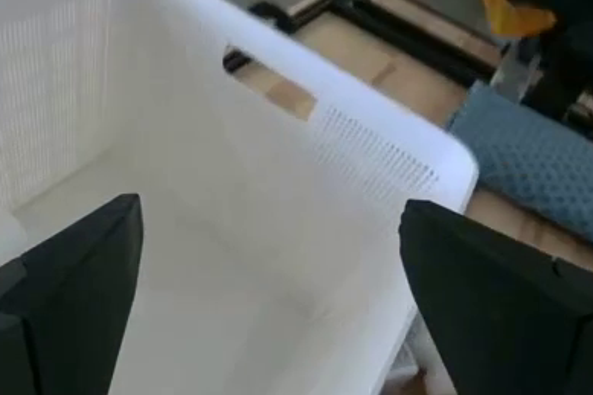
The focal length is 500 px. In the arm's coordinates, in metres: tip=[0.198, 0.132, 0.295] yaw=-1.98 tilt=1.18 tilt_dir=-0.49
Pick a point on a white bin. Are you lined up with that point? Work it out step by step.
White bin: at (34, 99)
Where the gripper would land if it went straight down: below the image
Offset right in the image ≈ -0.124 m
Offset up in the image ≈ 0.215 m
Image right, in the arm's axes = (cos(yaw), sin(yaw)) = (cos(-1.98), sin(-1.98)) = (-0.398, -0.917)
Image up, in the arm's axes = (-sin(yaw), cos(yaw)) = (0.917, -0.398)
Move = offset right * image right + offset up * image up = -0.124 * (-0.398, -0.917) + 0.215 * (0.917, -0.398) = (0.247, 0.028) m
Goal = tip + move = (0.198, 0.132) + (0.247, 0.028) = (0.445, 0.160) m
Length of the move = sqrt(0.247^2 + 0.028^2) = 0.249 m
Lined up (within 0.02 m)? 0.249 >= 0.02, so no
